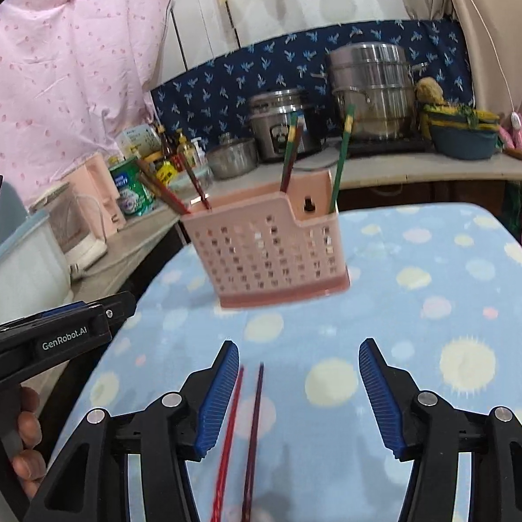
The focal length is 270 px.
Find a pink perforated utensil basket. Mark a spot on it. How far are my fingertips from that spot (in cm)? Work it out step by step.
Where the fingertips would meet: pixel (301, 354), depth ≈ 12.9 cm
Pink perforated utensil basket: pixel (264, 251), depth ≈ 31.6 cm
Forward = object depth - fingertip depth = 31.6 - 12.9 = 18.7 cm
Right of the fingertips ≈ -4.2 cm
Down from the fingertips ≈ -7.0 cm
Distance = √(forward² + right² + down²) = √(18.7² + (-4.2)² + (-7.0)²) = 20.4 cm
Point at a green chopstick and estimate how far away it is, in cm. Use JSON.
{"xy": [352, 108], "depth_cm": 28.3}
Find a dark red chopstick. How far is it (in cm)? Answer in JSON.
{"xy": [247, 484], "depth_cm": 17.9}
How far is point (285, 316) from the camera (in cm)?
33.9
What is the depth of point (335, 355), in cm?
27.4
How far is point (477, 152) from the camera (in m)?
0.59
